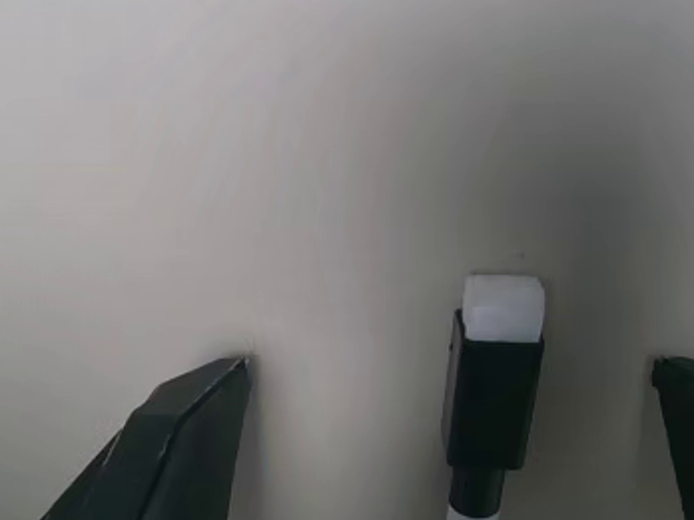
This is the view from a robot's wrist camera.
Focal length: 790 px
[request] Which is closer: the spot at pixel (x=653, y=232), the spot at pixel (x=194, y=437)?
[reply] the spot at pixel (x=194, y=437)
[request] farther from camera: the spot at pixel (x=314, y=439) or the spot at pixel (x=322, y=112)?
[reply] the spot at pixel (x=314, y=439)
[request] For the spot at pixel (x=68, y=459) and the spot at pixel (x=182, y=403), how much farther from the camera is the first?
[reply] 1.4 in
[request] What's the range from the camera to the spot at pixel (x=505, y=305)?
[reply] 4.7 in
[request] How long would a straight line from the spot at pixel (x=194, y=437) to the spot at pixel (x=68, y=459) be?
[reply] 2.0 in
[request] If you measured straight from the spot at pixel (x=653, y=232) to the spot at pixel (x=322, y=112) with a ruler, what would you get?
[reply] 2.1 in
[request] Between the spot at pixel (x=314, y=439) and the spot at pixel (x=182, y=403), how far is it?
[reply] 1.5 in
